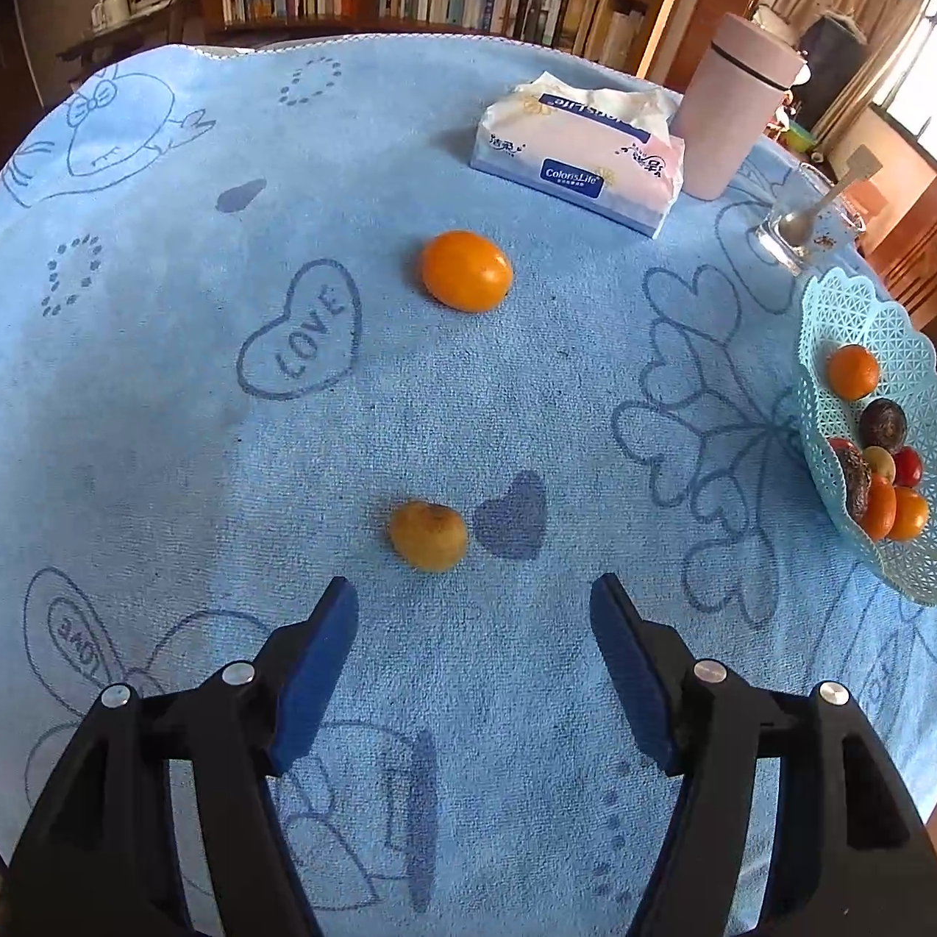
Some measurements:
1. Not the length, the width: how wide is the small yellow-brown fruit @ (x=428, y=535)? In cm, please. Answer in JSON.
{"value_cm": 3.0}
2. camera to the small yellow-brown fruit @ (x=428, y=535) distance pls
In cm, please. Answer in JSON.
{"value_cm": 15.5}
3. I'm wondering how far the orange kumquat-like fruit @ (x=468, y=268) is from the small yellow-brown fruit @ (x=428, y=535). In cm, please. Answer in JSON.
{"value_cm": 11.7}
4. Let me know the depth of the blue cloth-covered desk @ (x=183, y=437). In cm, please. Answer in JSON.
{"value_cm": 17.1}
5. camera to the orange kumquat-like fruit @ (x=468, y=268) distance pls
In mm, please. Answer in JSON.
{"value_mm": 188}
